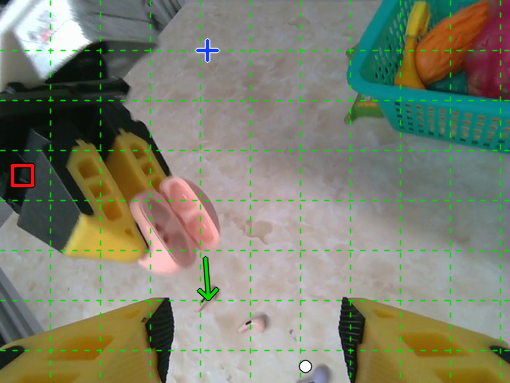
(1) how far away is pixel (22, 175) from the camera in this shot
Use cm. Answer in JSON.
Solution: {"result_cm": 15.6}
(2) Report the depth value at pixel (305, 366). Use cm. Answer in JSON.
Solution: {"result_cm": 30.6}
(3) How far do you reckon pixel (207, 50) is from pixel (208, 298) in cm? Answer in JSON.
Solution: {"result_cm": 49.2}
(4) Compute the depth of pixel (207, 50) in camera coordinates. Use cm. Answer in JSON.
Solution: {"result_cm": 63.4}
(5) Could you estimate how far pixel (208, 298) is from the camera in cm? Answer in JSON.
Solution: {"result_cm": 37.2}
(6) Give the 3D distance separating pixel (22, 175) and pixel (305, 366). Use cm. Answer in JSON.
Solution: {"result_cm": 28.5}
